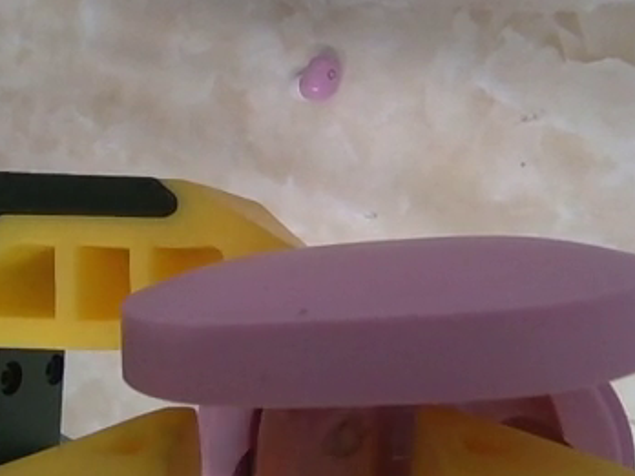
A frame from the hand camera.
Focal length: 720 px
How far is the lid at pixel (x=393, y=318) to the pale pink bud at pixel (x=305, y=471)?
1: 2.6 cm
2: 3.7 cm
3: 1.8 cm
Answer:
2
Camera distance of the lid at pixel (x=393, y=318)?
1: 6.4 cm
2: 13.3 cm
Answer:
1
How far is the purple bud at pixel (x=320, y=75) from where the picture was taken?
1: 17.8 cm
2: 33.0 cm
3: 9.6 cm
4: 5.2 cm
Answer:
2
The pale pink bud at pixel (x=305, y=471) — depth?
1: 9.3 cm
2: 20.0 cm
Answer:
1
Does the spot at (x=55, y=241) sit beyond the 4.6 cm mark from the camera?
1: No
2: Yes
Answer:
2
